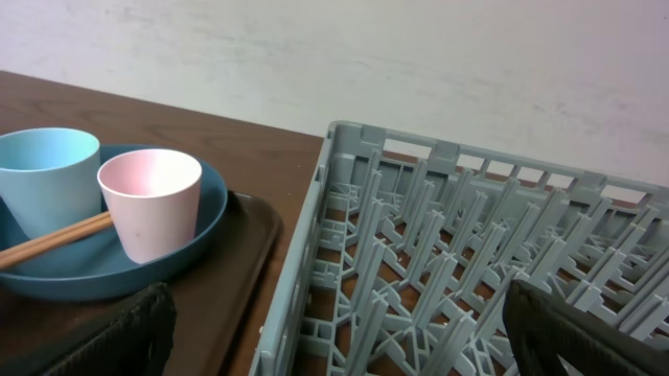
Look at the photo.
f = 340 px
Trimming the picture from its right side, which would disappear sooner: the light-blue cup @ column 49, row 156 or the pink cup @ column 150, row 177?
The pink cup.
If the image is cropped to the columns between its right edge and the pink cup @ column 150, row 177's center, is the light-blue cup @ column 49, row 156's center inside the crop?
No.
